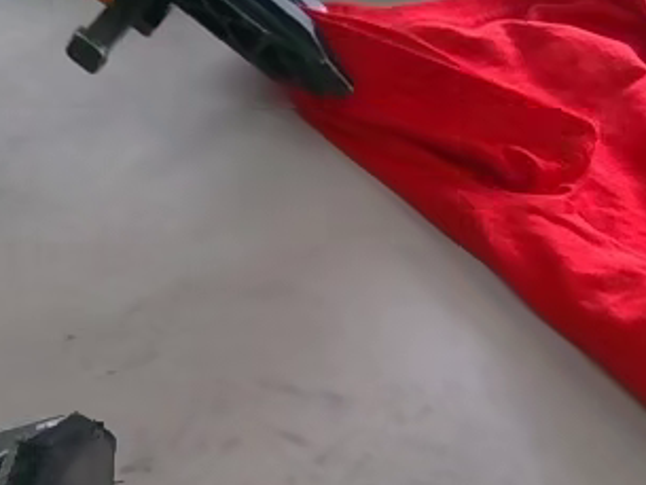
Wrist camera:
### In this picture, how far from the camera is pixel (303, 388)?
Its depth is about 22.3 cm.

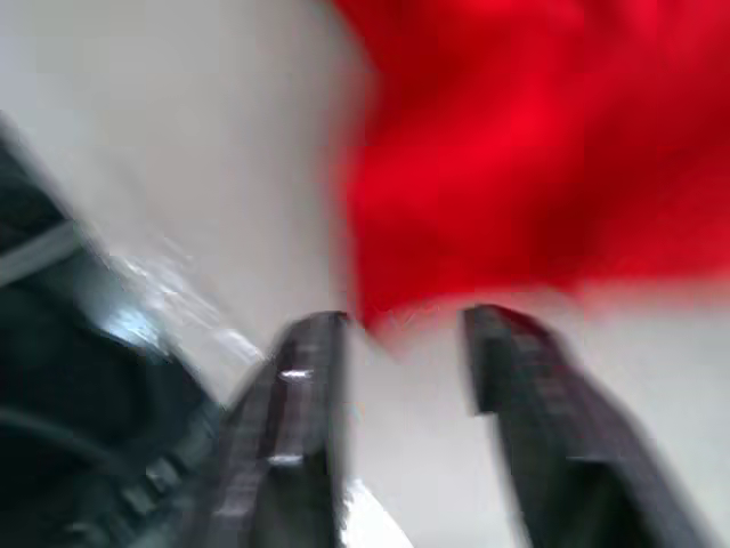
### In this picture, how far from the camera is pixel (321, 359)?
Its depth is about 7.2 cm.

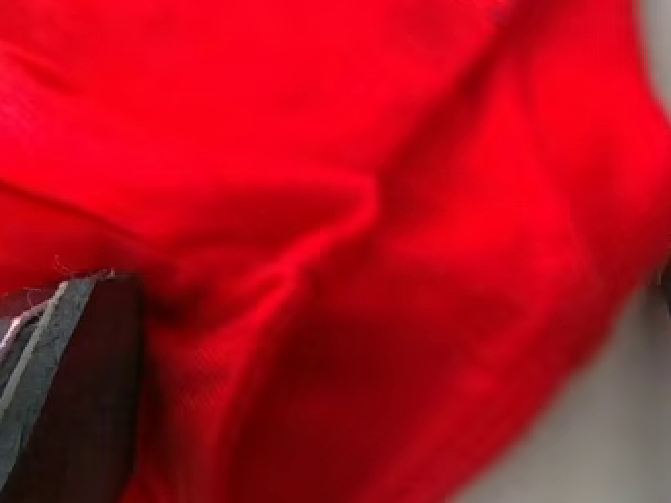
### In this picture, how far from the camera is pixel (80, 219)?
Its depth is about 8.8 cm.

